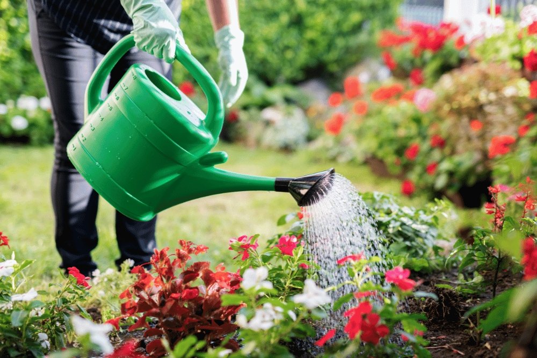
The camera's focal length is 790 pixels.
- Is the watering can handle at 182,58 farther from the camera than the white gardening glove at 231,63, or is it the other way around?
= white gardening glove
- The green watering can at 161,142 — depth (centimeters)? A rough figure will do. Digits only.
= 167
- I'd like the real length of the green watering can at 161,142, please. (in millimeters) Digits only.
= 530
